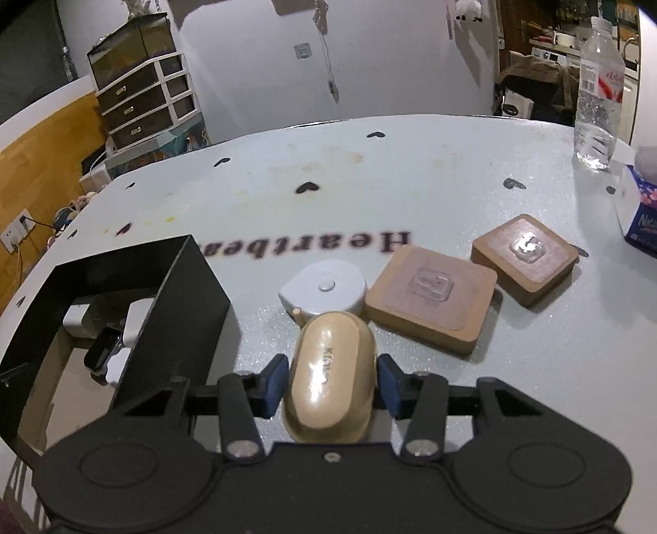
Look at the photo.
the spot at pixel (167, 138) depth (from camera) (cm): 87.5
camera proximity the spot at pixel (387, 143) vs the spot at pixel (80, 300): spot at pixel (80, 300)
true distance the spot at pixel (387, 153) to the spot at pixel (496, 54) (cm): 87.1
